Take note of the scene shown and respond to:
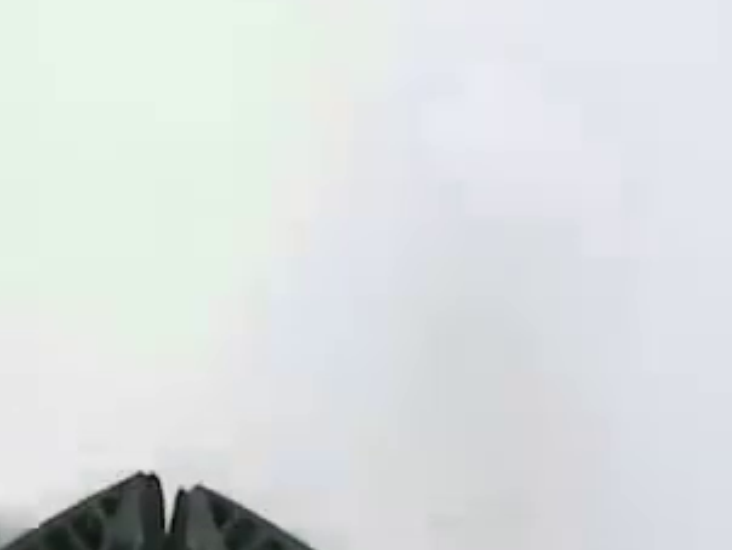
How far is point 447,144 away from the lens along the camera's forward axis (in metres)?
0.395

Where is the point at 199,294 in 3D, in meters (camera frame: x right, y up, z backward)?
(-0.066, -0.008, -0.435)

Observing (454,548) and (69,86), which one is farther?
(454,548)

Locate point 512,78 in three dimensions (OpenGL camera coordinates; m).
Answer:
(0.048, 0.066, -0.381)

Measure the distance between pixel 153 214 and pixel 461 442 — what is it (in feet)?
0.548

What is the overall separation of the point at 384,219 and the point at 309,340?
0.065 meters

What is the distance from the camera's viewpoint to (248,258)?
16.72 inches

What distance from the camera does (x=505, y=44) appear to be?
1.226ft

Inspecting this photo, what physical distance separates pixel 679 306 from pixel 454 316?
0.083 metres

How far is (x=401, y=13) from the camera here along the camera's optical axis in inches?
14.47

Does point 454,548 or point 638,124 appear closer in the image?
point 638,124

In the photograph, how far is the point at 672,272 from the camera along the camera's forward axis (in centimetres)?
42.8

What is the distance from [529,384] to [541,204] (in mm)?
86

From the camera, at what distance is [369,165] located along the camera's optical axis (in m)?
0.401

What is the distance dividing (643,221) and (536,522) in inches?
6.33

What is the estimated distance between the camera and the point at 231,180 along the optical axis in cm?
40.4

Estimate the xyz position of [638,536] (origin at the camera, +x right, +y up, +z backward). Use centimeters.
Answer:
(12.0, -11.7, -51.1)

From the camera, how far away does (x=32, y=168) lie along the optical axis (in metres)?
0.401

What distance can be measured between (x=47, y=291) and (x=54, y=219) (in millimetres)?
36

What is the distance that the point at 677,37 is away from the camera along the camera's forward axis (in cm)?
37.3
